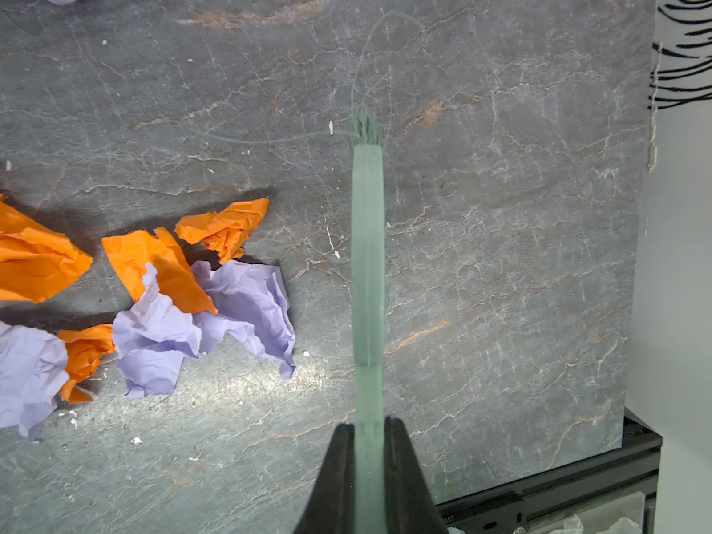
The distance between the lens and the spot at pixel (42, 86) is 18 centimetres.
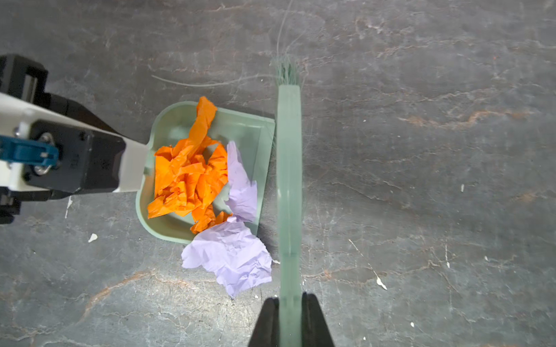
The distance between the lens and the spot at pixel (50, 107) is 16 centimetres.
